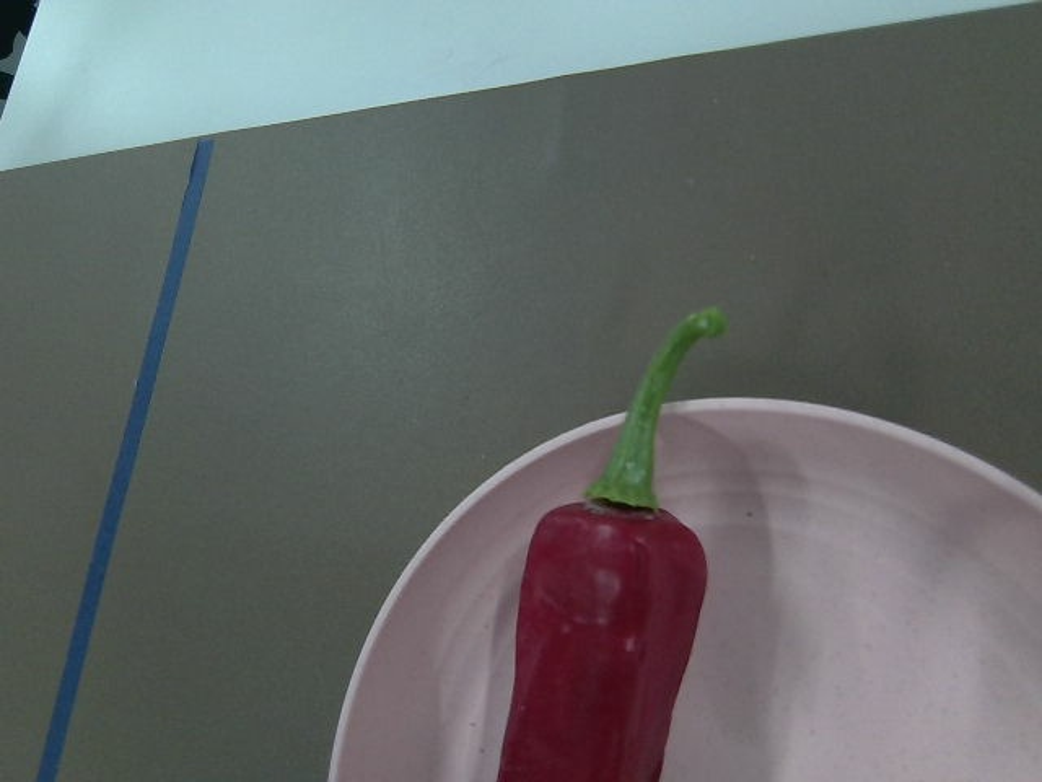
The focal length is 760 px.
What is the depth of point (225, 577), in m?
0.274
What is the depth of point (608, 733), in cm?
16.1
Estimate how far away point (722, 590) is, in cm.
19.5
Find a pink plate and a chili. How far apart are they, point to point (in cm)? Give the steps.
Pink plate: pixel (878, 619), depth ~ 17.8 cm
Chili: pixel (608, 650), depth ~ 16.4 cm
Gap across the image ~ 6.6 cm
Depth gap = 17.8 - 16.4 = 1.4 cm
Total distance = sqrt(gap across the image**2 + depth gap**2) = sqrt(6.6**2 + 1.4**2) = 6.7 cm
